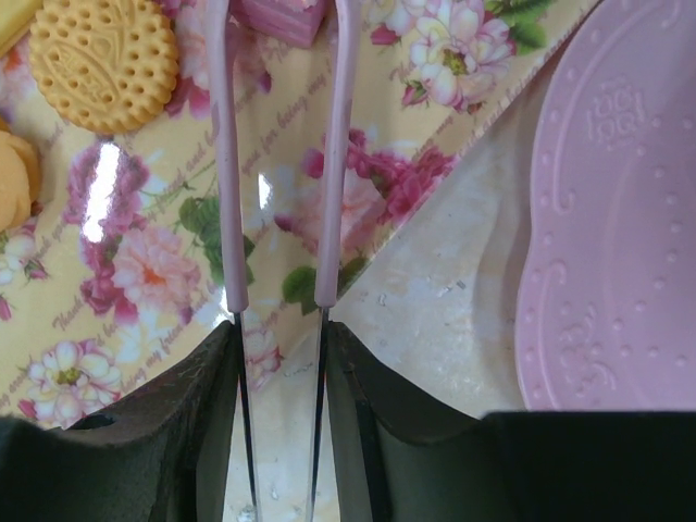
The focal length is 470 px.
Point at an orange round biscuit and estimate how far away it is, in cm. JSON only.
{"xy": [102, 59], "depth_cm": 14.7}
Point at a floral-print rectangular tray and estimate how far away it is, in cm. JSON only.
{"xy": [23, 323], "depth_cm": 17.5}
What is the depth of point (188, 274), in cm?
16.8
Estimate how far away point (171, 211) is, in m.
0.165
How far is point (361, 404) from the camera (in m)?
0.083
